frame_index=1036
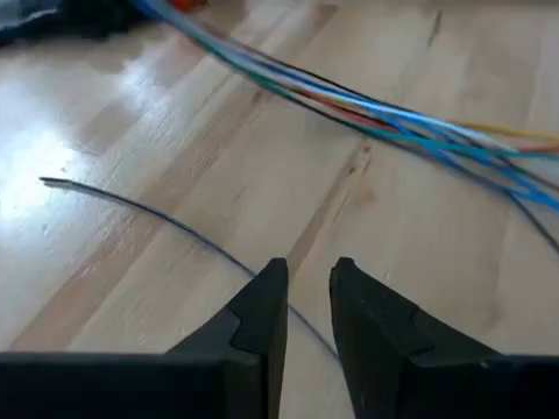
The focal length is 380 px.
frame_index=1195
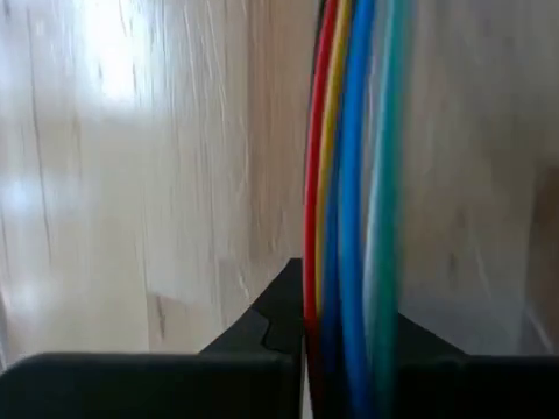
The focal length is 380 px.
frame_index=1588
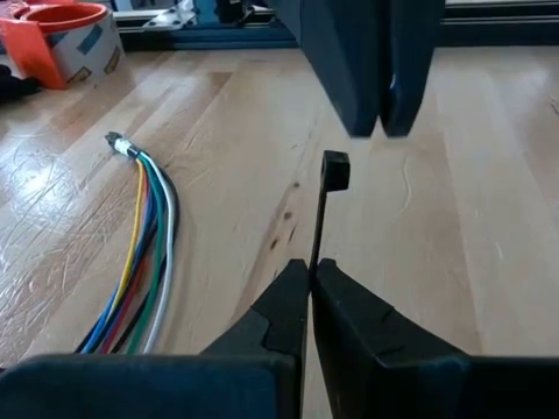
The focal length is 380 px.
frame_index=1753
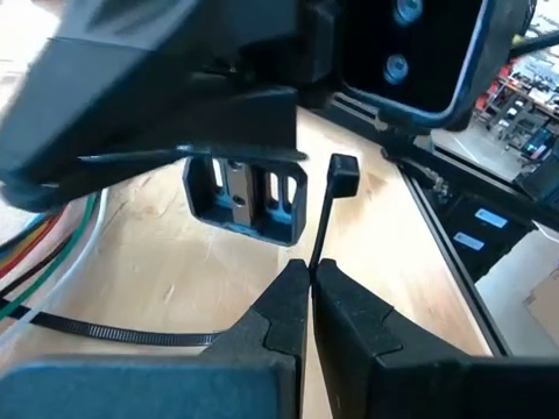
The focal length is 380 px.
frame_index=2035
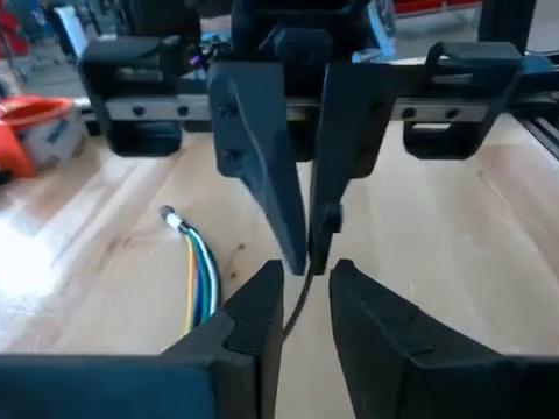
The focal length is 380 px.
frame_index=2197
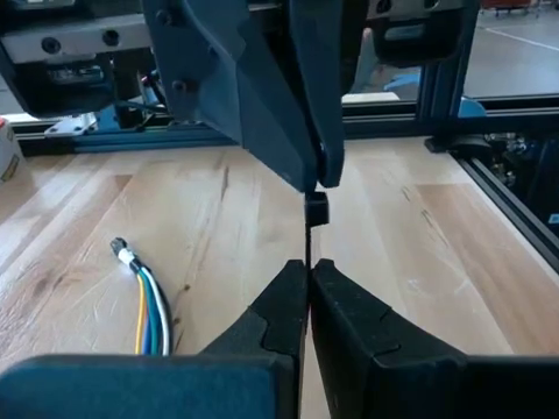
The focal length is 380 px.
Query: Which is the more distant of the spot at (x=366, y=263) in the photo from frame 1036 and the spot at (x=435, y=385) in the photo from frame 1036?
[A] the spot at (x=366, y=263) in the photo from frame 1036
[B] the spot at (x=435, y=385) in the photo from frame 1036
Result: A
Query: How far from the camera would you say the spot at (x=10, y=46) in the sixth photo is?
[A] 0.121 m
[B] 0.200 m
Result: A
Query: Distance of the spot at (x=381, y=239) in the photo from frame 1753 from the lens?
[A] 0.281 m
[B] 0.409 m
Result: A
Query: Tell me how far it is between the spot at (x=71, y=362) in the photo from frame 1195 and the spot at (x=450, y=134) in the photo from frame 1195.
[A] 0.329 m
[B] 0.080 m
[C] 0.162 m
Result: B
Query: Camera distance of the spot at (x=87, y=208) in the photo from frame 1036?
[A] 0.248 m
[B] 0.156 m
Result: A
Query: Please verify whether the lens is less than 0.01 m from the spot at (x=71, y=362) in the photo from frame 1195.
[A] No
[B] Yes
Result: A
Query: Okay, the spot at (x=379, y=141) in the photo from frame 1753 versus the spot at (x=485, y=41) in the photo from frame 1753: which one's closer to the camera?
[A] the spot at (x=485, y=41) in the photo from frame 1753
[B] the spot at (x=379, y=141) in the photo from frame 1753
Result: A
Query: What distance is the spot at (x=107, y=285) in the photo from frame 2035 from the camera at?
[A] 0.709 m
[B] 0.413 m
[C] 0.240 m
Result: C
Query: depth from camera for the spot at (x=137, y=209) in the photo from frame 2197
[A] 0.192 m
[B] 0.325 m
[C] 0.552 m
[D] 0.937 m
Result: B
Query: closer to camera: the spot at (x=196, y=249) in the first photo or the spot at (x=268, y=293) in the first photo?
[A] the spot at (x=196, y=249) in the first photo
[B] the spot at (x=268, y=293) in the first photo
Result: B
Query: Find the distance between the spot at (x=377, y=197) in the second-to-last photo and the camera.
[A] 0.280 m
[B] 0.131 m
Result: A
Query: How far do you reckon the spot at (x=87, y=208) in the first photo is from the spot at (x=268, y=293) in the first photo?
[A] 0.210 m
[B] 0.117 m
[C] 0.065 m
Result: A
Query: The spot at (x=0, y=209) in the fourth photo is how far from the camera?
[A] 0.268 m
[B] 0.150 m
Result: B
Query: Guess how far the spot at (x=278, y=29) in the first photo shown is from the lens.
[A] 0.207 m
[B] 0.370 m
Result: B
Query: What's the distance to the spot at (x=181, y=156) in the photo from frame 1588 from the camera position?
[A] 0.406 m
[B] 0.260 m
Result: B
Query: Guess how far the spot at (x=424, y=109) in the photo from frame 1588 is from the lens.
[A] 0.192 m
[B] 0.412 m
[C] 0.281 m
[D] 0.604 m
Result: C
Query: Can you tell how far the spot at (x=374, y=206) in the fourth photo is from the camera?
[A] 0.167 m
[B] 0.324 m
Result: B
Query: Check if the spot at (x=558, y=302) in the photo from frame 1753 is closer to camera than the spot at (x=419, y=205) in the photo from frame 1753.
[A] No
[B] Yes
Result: A
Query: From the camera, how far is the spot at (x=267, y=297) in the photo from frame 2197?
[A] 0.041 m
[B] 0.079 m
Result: B
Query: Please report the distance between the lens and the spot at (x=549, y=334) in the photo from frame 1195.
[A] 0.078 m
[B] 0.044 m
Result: A
